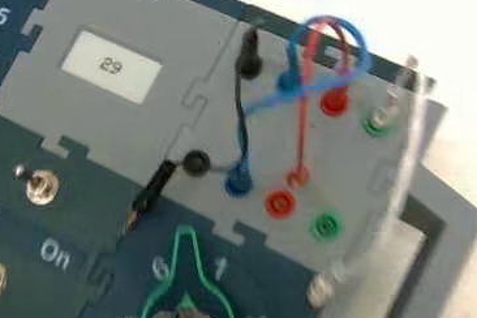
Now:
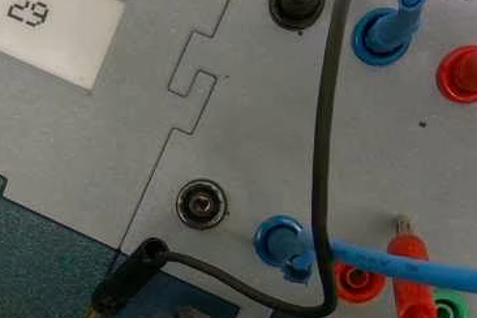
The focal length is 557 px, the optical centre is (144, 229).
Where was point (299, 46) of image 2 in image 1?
[250, 86]
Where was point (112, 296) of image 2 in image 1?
[144, 200]
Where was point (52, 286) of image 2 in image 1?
[108, 208]
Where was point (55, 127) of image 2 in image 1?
[119, 122]
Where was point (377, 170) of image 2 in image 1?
[290, 148]
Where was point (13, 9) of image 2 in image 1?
[103, 64]
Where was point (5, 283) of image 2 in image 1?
[80, 206]
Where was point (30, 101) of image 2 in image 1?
[107, 109]
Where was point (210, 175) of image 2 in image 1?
[202, 147]
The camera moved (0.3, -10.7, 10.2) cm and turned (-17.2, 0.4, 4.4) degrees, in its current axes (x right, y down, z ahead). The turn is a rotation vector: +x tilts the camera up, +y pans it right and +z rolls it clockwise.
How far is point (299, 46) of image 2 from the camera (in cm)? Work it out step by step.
Same point in image 1: (250, 86)
Lens distortion: small
Without the rotation = (250, 86) rotated by (17.2, -0.4, -4.4) degrees = (241, -122)
Parallax in y = -122 - 46 = -168 px
Pixels from centre = -122 - 229 = -351 px
Depth = (focal length * move down - pixels from centre * move ahead) / parallax = (557 * (-10.7) - (-351) * 10.2) / (-168) = (-5959.9 - (-3580.2)) / (-168) = -2379.7 / (-168) = 14.2 cm
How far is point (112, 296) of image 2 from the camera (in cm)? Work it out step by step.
Same point in image 1: (144, 200)
Lens distortion: small
Without the rotation = (144, 200) rotated by (17.2, -0.4, -4.4) degrees = (131, 25)
Parallax in y = 25 - 296 = -271 px
Pixels from centre = 25 - 229 = -204 px
Depth = (focal length * move down - pixels from centre * move ahead) / parallax = (557 * (-10.7) - (-204) * 10.2) / (-271) = (-5959.9 - (-2080.8)) / (-271) = -3879.1 / (-271) = 14.3 cm
